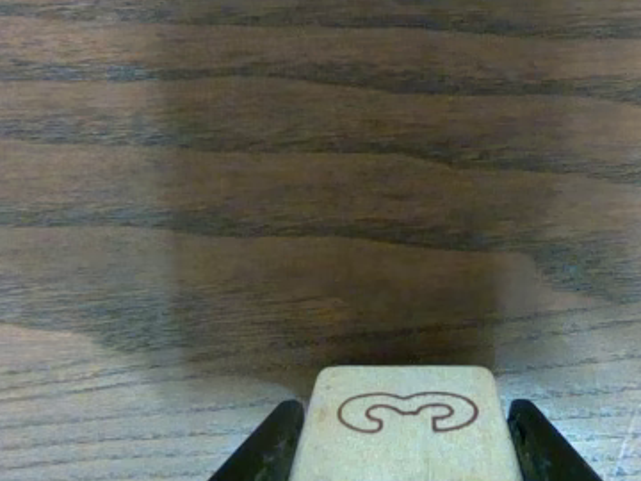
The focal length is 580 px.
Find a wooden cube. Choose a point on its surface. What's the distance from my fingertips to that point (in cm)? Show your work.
Where the fingertips would meet: at (390, 435), depth ≈ 9.5 cm
Wooden cube: at (405, 480), depth ≈ 7.3 cm
Ahead = object depth - fingertip depth = 7.3 - 9.5 = -2.2 cm
Right of the fingertips ≈ 0.2 cm
Down from the fingertips ≈ -0.2 cm
Distance = √(ahead² + right² + down²) = √((-2.2)² + 0.2² + (-0.2)²) = 2.2 cm
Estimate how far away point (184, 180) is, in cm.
9.9
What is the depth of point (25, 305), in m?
0.101
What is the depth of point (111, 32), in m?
0.094
